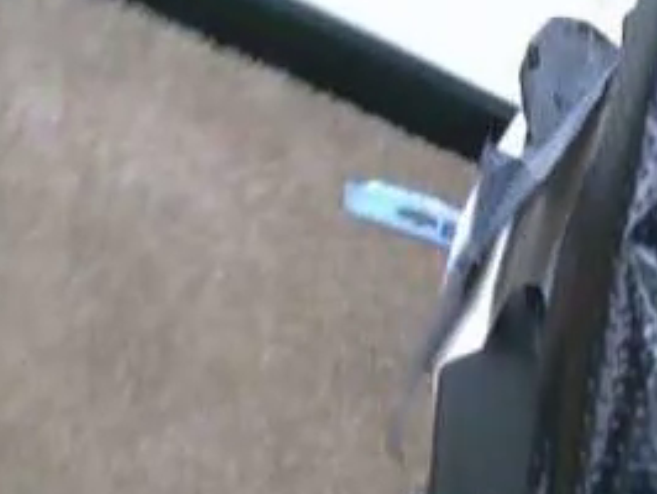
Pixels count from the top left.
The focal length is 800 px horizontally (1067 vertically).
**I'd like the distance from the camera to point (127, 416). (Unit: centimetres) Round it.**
That's 47 centimetres.

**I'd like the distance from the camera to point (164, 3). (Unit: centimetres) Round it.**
That's 56 centimetres.

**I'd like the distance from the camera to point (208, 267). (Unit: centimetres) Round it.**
That's 51 centimetres.

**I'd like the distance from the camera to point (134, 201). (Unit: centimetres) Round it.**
That's 51 centimetres.

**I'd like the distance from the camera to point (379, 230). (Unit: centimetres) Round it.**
That's 56 centimetres.

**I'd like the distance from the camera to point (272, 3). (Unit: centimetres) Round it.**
That's 54 centimetres.

